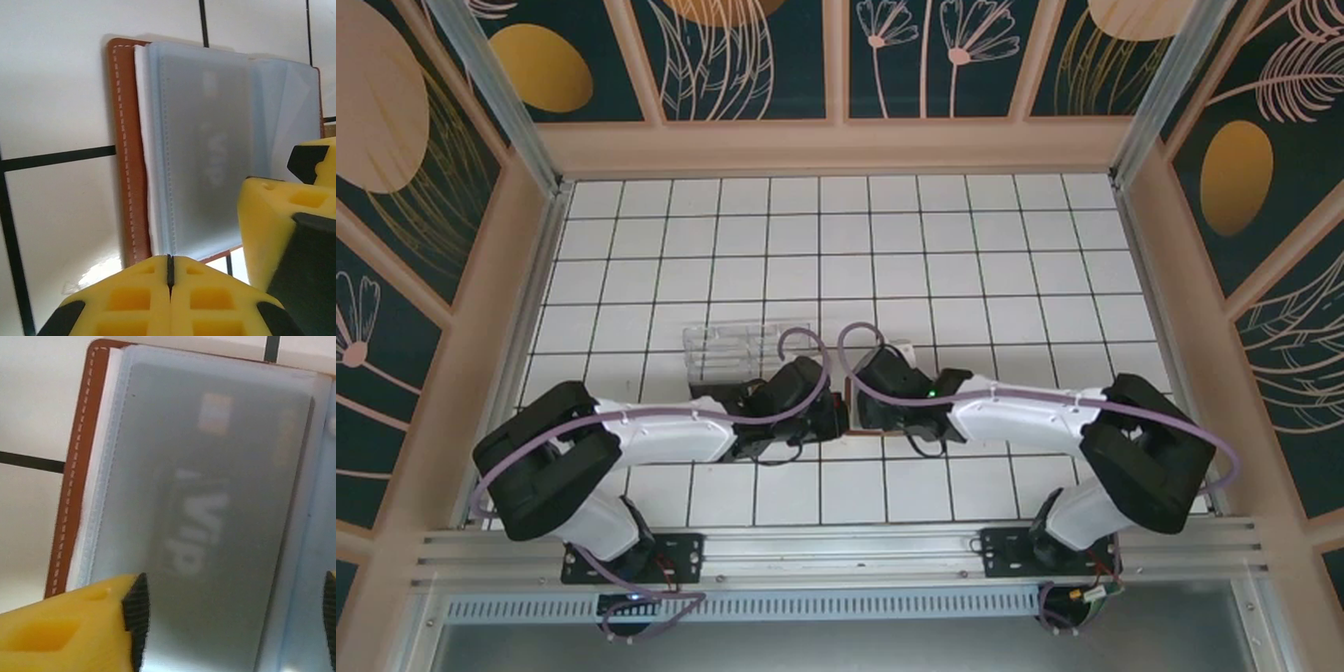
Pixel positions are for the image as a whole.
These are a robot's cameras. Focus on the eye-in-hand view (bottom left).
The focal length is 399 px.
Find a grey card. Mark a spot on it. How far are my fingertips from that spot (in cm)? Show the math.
Where the fingertips would meet: at (235, 594), depth ≈ 9.3 cm
Grey card: at (208, 494), depth ≈ 11.2 cm
Forward = object depth − fingertip depth = 11.2 − 9.3 = 1.9 cm
Right of the fingertips ≈ -0.7 cm
Down from the fingertips ≈ -2.1 cm
Distance = √(forward² + right² + down²) = √(1.9² + (-0.7)² + (-2.1)²) = 2.9 cm
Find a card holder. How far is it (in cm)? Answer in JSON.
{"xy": [72, 494], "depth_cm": 12.8}
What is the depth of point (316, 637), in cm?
10.7
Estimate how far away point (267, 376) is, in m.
0.112
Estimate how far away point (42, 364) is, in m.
0.133
